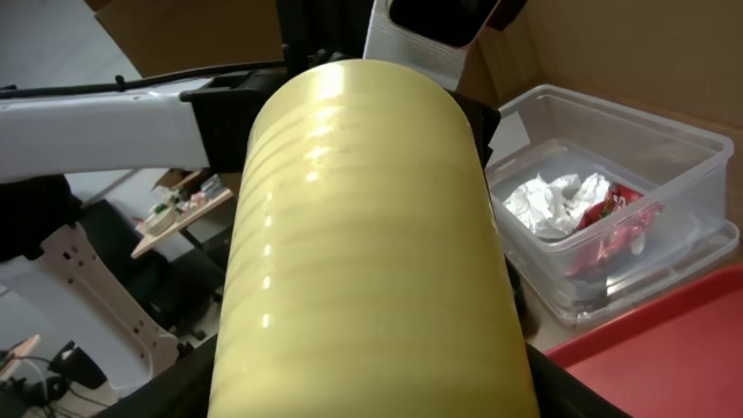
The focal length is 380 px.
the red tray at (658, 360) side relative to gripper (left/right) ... right
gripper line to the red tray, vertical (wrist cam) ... down by 18 cm
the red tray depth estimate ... 32 cm
